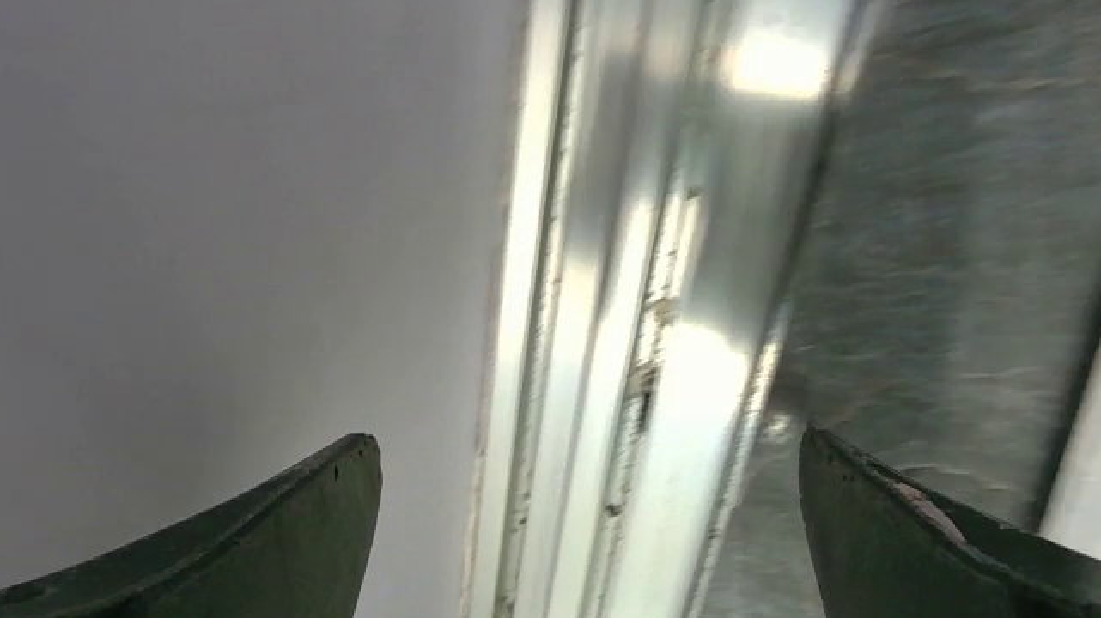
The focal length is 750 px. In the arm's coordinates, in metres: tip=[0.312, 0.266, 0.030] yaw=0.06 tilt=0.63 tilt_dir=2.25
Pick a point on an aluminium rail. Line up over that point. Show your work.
Aluminium rail: at (698, 369)
Going straight down, the gripper lands at: (644, 380)
Error right in the image ≈ 0.015 m
Error up in the image ≈ 0.008 m
Image right, in the arm's axes = (cos(yaw), sin(yaw)) = (cos(0.06), sin(0.06)) = (0.998, 0.060)
Image up, in the arm's axes = (-sin(yaw), cos(yaw)) = (-0.060, 0.998)
Move = error right × image right + error up × image up = 0.015 × (0.998, 0.060) + 0.008 × (-0.060, 0.998) = (0.014, 0.009) m
New position = tip + move = (0.312, 0.266) + (0.014, 0.009) = (0.326, 0.275) m
Length of the move = √(0.014² + 0.009²) = 0.017 m
Lined up already (within 0.02 m)? 0.017 < 0.02, so yes
